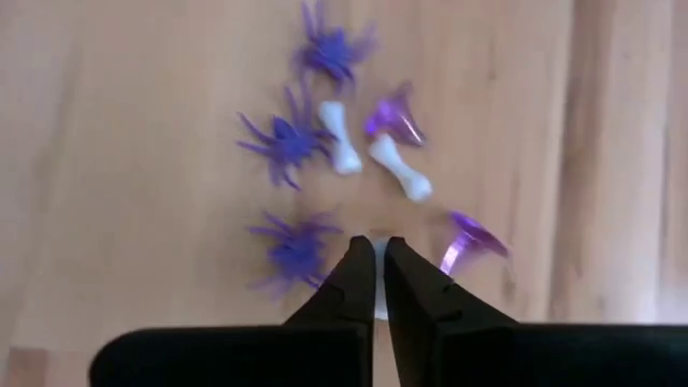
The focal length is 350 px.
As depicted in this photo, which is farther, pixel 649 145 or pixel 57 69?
pixel 649 145

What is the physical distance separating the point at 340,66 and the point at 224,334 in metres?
0.108

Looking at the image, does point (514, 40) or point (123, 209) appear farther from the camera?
point (514, 40)

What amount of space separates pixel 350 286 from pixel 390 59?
0.292 feet

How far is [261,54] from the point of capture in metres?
0.122

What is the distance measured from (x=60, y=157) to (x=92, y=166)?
10 mm

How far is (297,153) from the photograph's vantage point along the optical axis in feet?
0.393

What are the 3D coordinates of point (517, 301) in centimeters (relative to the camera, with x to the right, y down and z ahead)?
(6.0, 3.9, 12.5)

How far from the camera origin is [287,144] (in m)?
0.120

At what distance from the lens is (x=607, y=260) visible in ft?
0.427

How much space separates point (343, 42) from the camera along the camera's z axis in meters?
0.125

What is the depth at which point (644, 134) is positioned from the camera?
0.448 feet

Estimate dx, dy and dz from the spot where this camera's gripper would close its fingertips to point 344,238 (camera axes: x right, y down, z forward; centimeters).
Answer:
(-1.3, -0.3, 1.0)

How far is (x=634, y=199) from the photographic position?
13.4 centimetres

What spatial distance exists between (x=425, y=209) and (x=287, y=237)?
49mm

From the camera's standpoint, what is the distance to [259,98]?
0.394ft

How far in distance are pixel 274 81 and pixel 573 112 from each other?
11.4 centimetres

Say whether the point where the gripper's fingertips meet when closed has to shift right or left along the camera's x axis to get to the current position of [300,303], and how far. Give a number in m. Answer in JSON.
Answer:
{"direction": "left", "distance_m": 0.027}

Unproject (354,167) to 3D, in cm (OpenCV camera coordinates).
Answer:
(0.1, -0.9, 12.1)

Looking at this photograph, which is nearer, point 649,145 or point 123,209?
point 123,209

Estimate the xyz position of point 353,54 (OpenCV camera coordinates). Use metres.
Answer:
(0.001, -0.050, 0.126)

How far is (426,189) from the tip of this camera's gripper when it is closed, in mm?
29

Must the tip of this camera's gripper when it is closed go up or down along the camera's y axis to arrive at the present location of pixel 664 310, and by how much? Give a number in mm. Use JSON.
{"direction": "down", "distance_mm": 26}

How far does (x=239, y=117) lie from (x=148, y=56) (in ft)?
0.121

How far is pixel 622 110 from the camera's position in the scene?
0.136 metres
